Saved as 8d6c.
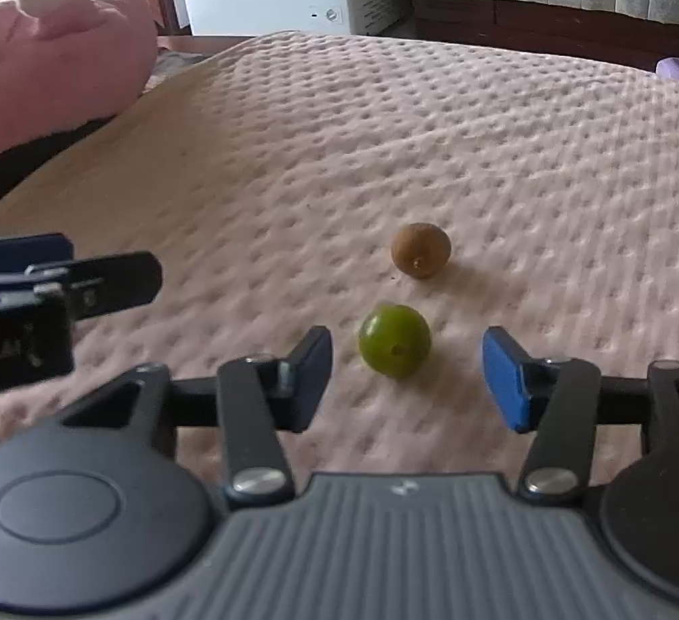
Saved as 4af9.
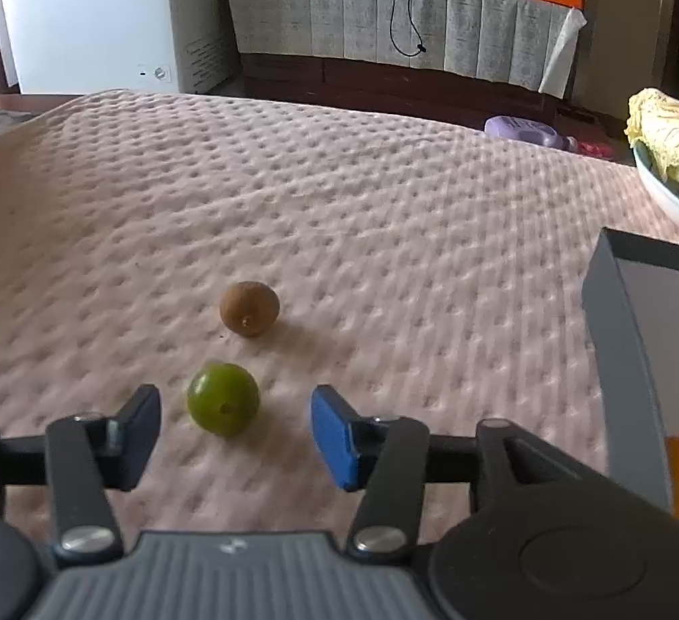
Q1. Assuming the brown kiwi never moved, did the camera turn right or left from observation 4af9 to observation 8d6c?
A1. Left.

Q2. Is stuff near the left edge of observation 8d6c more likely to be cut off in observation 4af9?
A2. Yes.

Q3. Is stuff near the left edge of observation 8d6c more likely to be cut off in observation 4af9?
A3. Yes.

